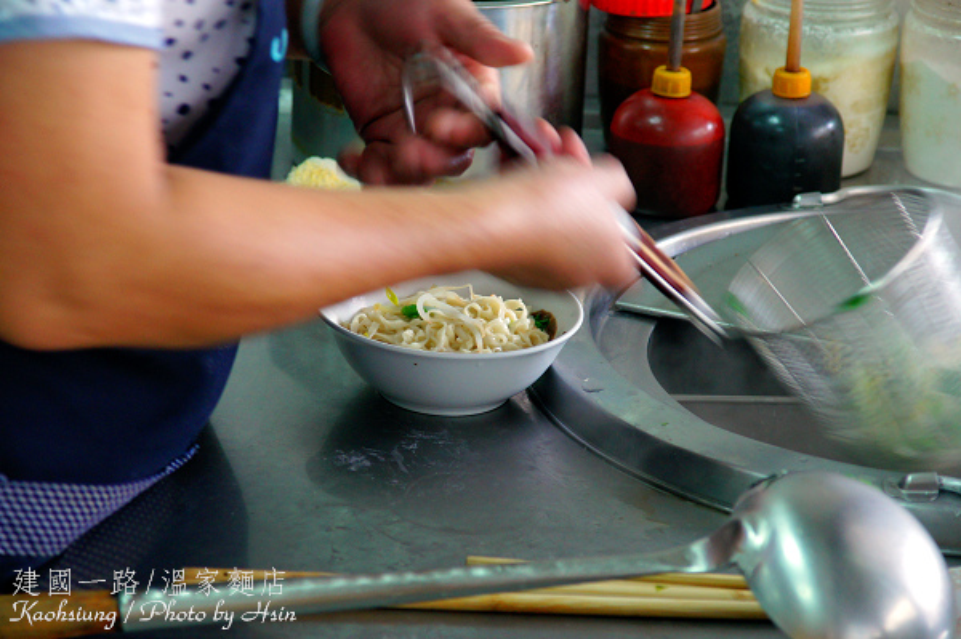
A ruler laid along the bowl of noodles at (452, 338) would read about 0.157 metres.
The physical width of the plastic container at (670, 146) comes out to 0.092 metres.
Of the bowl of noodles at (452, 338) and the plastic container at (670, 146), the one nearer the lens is the bowl of noodles.
